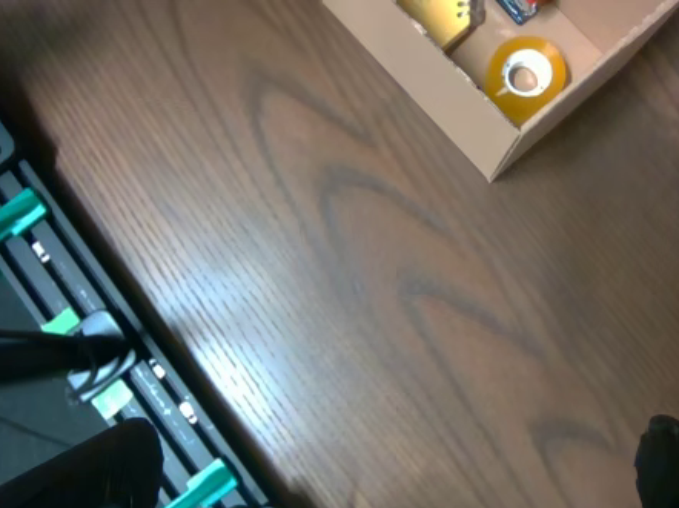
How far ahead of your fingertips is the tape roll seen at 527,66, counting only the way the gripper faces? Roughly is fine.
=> 32 cm
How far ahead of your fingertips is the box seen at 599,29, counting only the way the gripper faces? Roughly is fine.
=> 34 cm
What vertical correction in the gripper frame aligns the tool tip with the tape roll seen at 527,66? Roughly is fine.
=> 6 cm up
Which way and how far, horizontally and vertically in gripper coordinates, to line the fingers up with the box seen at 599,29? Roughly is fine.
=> 15 cm right and 8 cm up
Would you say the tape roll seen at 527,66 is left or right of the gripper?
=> right
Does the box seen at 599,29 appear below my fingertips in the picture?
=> no
